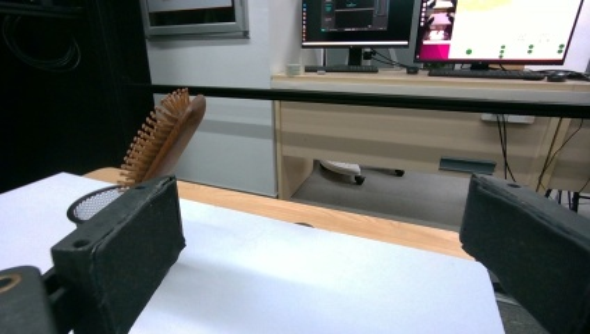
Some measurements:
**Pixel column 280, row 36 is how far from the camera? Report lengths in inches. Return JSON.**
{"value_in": 59.3}

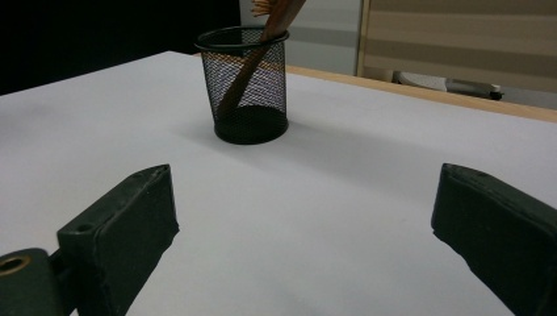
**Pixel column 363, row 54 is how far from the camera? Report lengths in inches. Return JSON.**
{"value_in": 55.8}

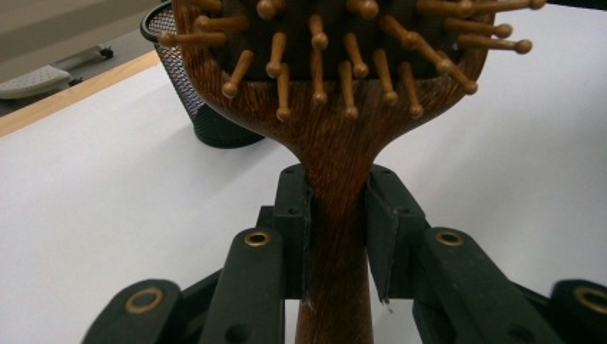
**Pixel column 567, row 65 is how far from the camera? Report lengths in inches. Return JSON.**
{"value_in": 11.5}

